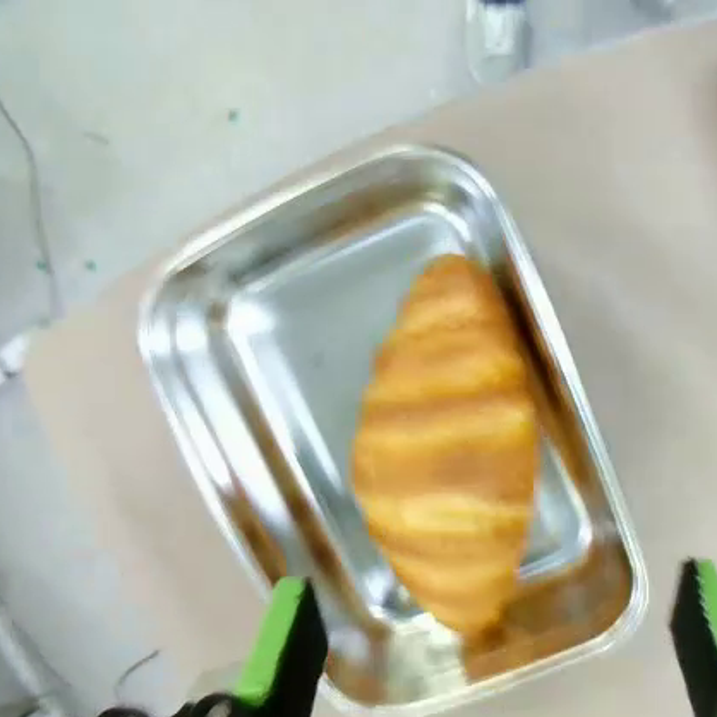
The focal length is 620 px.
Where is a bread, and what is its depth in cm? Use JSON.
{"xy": [446, 450], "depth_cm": 20.2}
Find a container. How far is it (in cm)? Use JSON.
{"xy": [203, 302], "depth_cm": 21.5}
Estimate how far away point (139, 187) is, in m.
1.10
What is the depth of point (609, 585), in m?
0.23
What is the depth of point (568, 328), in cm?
23.6
